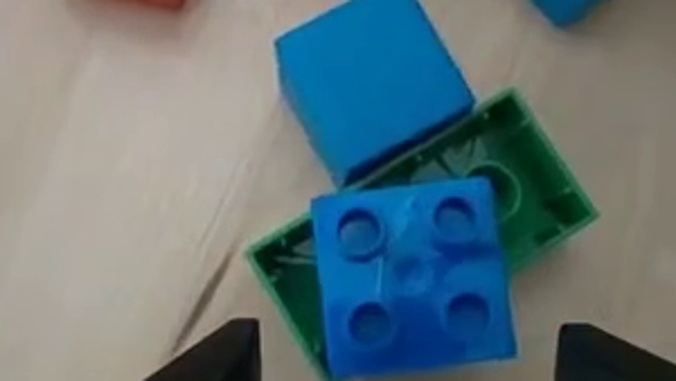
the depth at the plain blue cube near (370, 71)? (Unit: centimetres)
Roughly 14.1 centimetres.

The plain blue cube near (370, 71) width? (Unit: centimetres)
I'd put it at 3.2 centimetres.

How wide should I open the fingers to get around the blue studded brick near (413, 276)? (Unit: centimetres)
Around 3.2 centimetres, I'd say.

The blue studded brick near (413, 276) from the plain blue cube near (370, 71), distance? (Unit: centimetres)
4.3 centimetres or so.

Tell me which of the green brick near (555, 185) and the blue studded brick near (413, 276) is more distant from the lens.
The green brick lies farther out.

